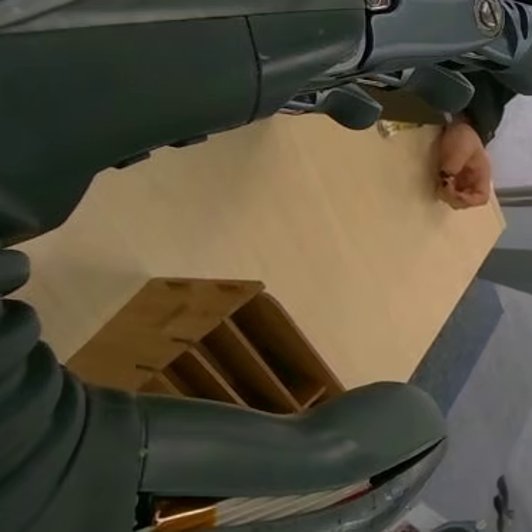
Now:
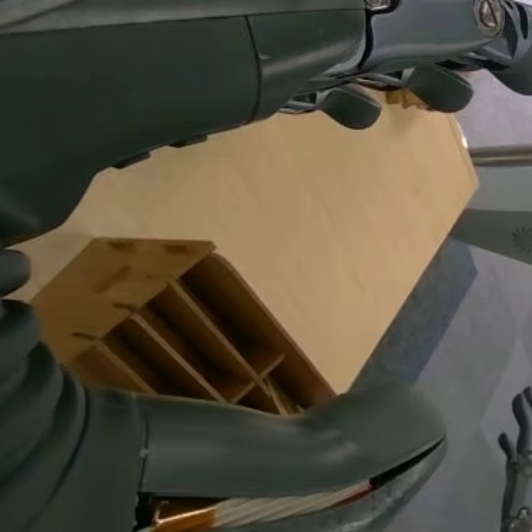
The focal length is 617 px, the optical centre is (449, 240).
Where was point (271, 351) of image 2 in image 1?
[314, 384]
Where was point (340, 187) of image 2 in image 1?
[373, 229]
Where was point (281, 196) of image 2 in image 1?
[319, 237]
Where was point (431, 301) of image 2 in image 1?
[458, 339]
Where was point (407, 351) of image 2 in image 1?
[434, 389]
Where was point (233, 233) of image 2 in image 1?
[275, 273]
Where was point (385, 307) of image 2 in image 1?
[416, 344]
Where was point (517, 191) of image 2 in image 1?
out of view
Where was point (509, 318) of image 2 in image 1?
out of view
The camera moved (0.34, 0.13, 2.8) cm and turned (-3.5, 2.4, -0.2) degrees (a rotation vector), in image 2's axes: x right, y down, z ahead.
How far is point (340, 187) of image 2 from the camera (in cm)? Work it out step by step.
Same point in image 1: (373, 229)
Lens distortion: small
Without the rotation = (373, 229) rotated by (3.5, -2.4, 0.2) degrees = (346, 191)
Shift in x = 346 - 340 = 6 px, too small to triangulate
Depth by eye ≈ 64.7 cm
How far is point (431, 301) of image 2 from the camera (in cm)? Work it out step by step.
Same point in image 1: (458, 339)
Lens distortion: small
Without the rotation = (458, 339) rotated by (3.5, -2.4, 0.2) degrees = (432, 301)
Shift in x = 432 - 431 = 1 px, too small to triangulate
Depth by eye ≈ 188.5 cm
